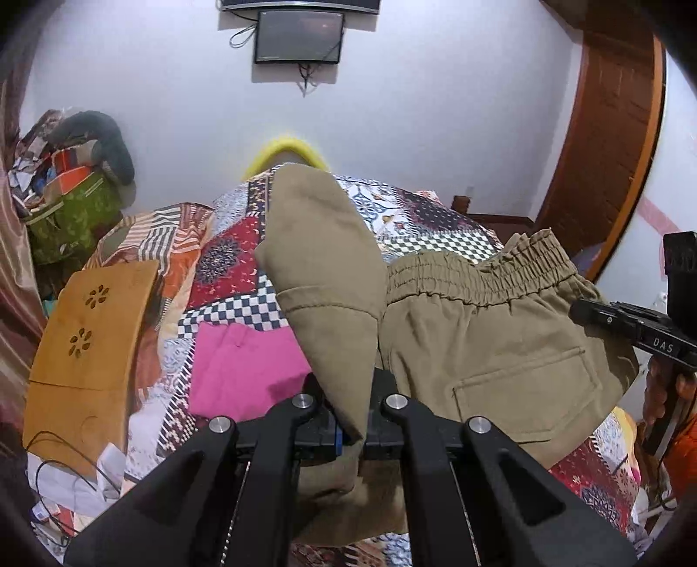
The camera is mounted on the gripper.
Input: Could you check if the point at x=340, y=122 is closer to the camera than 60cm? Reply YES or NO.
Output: NO
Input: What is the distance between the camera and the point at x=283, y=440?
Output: 6.1cm
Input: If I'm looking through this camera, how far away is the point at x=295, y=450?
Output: 6.4cm
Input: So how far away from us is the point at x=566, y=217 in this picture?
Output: 161.5cm
